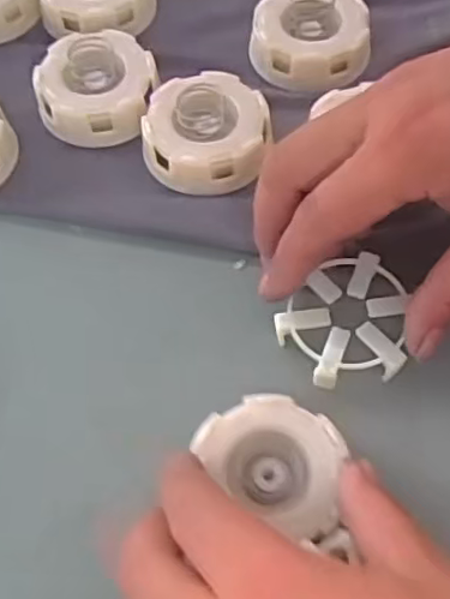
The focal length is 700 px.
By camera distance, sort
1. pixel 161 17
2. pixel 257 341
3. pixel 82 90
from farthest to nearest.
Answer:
pixel 161 17 → pixel 82 90 → pixel 257 341

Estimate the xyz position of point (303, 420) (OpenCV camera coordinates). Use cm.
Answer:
(3.0, 4.7, 26.7)

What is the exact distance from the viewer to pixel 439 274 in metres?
0.27

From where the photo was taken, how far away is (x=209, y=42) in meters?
0.40

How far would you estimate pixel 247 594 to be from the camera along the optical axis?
0.588ft

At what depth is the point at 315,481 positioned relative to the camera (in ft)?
0.84

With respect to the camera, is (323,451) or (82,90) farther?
(82,90)

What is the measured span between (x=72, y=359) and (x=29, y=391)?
0.077 feet

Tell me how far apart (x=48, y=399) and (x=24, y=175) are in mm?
116

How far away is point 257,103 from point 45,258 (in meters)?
0.13

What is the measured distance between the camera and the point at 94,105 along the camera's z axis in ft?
1.15

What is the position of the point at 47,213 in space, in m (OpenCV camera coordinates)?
(-0.085, -0.041, 0.340)

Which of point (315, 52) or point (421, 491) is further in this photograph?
point (315, 52)

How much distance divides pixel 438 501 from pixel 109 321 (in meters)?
0.16

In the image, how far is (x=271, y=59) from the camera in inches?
14.75

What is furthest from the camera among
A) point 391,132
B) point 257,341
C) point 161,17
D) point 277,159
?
point 161,17

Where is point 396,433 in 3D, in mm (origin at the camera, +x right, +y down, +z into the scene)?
(72, 57, 291)

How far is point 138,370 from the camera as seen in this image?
1.019 ft

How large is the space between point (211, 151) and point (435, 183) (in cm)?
12.1

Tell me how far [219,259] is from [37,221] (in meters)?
0.09

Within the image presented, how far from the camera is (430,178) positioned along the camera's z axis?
9.59 inches

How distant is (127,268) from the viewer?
0.33 meters

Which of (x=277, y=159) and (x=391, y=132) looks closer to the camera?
(x=391, y=132)
